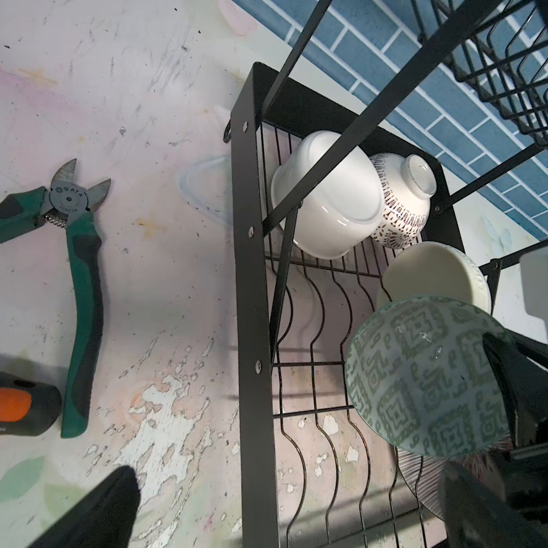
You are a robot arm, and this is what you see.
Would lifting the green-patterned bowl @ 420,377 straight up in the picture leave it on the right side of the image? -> Yes.
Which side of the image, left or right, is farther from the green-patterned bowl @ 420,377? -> Left.
